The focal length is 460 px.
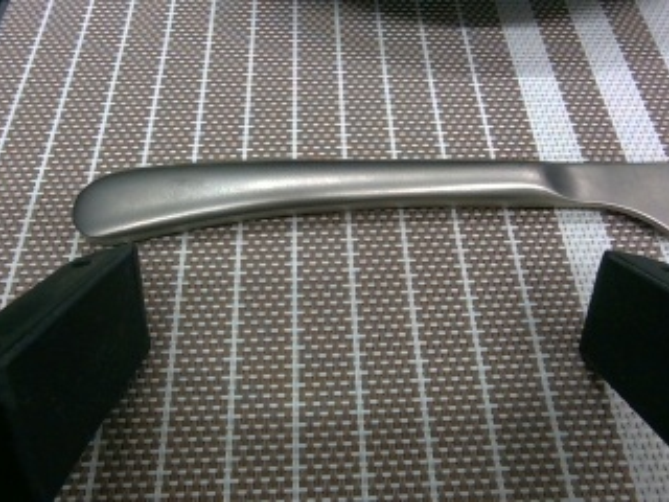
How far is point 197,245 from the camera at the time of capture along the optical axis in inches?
4.10

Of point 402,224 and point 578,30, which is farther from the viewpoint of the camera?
point 578,30

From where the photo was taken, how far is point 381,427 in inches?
3.50

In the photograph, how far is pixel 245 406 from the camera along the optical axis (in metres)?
0.09

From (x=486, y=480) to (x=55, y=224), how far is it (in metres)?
0.11

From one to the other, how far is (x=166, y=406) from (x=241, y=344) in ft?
0.06

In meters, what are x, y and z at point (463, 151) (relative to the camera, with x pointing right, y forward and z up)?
(0.033, 0.118, 0.026)

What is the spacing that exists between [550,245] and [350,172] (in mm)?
50

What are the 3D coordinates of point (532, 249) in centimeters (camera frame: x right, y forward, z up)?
(4.6, 10.6, 0.0)

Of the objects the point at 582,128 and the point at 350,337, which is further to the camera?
the point at 582,128

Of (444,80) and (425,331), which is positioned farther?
(444,80)

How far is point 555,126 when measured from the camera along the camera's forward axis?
0.12 metres

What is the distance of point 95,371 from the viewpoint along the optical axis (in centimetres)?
6.8

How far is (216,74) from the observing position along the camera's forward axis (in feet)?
0.41

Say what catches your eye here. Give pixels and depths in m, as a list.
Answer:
- knife (381, 189): 0.106 m

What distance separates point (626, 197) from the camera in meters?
0.11

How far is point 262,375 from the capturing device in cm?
9.2

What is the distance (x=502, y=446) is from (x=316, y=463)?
1.42 inches
